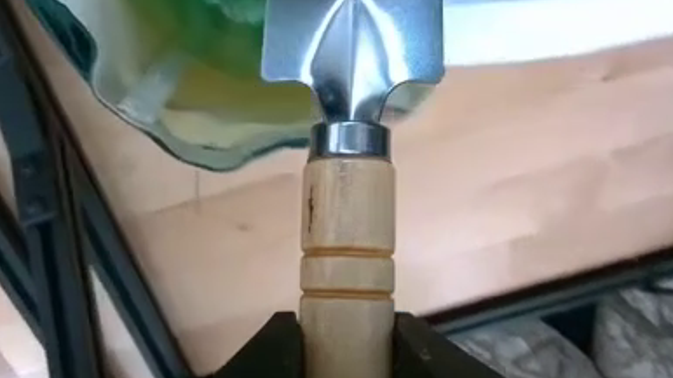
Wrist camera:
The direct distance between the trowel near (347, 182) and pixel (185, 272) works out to 28 centimetres.
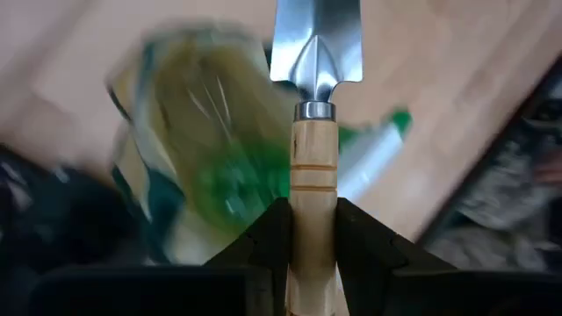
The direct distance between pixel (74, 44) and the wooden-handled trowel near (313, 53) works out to 28 centimetres.
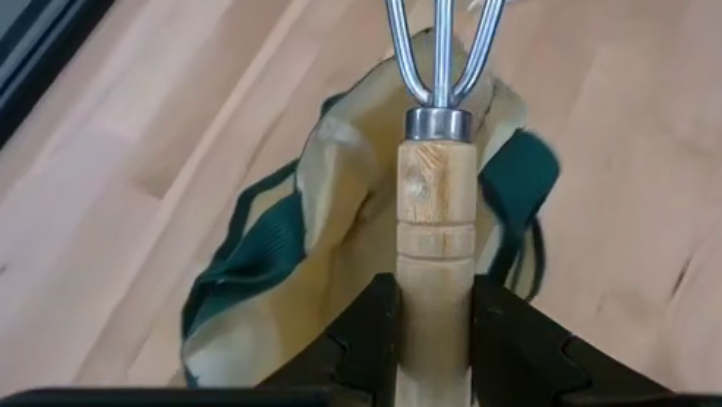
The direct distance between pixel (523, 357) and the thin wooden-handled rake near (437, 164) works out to 4 centimetres.
